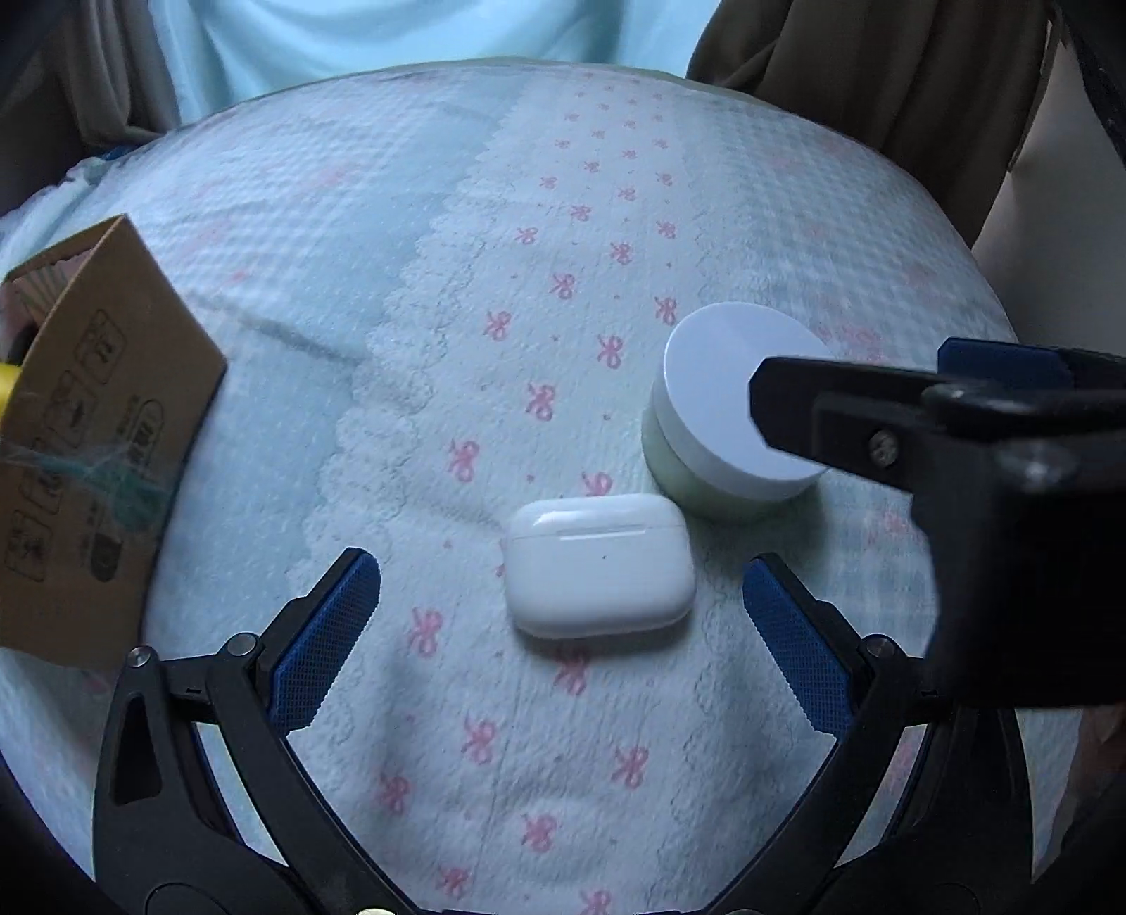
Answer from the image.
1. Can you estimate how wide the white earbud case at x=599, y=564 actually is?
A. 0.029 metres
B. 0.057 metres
B
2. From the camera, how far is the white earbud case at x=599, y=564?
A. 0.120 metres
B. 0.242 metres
A
